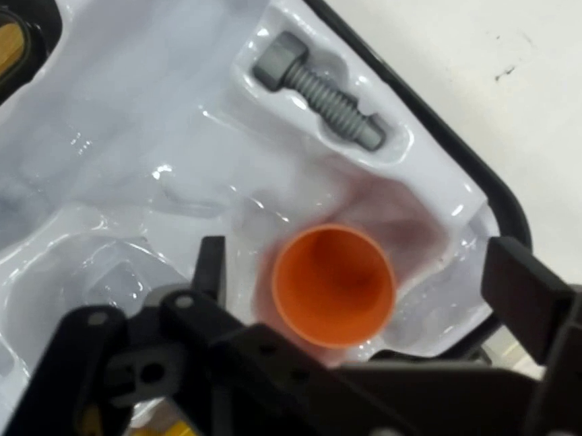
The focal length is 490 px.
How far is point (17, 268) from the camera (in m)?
0.18
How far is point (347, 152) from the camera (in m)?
0.18
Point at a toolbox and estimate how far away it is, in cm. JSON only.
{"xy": [137, 120], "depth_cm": 21.3}
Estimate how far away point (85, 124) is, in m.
0.21
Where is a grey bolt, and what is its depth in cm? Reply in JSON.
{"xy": [316, 89], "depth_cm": 17.8}
